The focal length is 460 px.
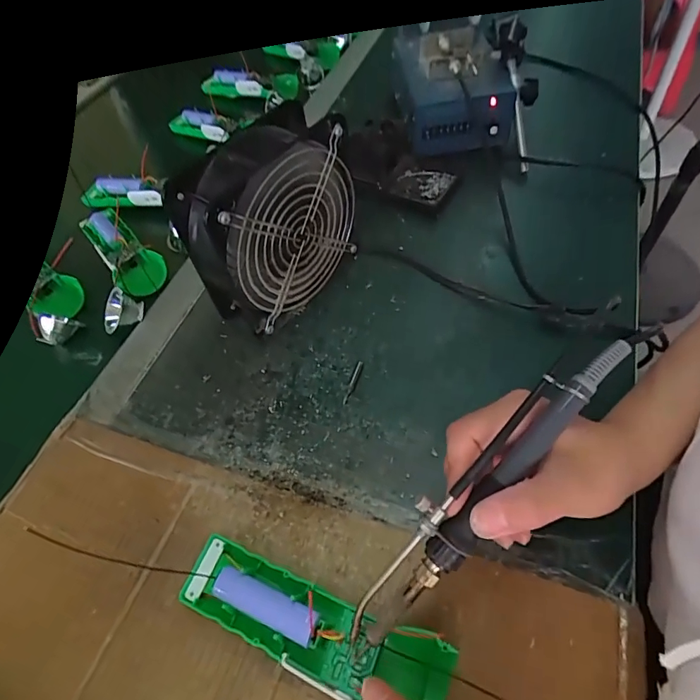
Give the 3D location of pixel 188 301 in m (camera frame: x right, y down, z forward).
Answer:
(-0.147, -0.044, 0.418)

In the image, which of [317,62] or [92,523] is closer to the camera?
[92,523]

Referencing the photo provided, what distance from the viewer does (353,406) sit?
36.5cm

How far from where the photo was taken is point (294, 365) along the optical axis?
387 mm

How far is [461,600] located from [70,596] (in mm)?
245

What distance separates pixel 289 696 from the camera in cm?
25.7

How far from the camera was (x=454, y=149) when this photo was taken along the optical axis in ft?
1.563

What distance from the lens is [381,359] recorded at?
388 mm

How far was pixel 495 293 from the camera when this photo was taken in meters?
0.401

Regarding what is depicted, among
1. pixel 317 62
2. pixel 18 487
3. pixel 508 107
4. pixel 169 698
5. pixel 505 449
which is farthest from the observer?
pixel 317 62

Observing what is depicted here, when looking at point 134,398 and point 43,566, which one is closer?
point 43,566

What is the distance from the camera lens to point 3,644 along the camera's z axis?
0.278 metres

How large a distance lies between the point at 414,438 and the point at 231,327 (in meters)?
0.185

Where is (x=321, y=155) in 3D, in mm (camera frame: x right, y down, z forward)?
(-21, -140, 330)

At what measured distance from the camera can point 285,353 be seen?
0.392 metres

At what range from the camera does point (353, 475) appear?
0.334 m

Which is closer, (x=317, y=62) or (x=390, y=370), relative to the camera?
(x=390, y=370)

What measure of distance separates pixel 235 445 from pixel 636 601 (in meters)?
0.280

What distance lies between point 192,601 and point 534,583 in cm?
20.7

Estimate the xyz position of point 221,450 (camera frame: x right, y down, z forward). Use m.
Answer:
(-0.097, 0.076, 0.348)

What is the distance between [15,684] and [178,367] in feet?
0.730

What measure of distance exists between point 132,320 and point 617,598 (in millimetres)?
417

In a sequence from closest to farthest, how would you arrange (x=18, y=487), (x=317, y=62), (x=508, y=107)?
1. (x=18, y=487)
2. (x=508, y=107)
3. (x=317, y=62)
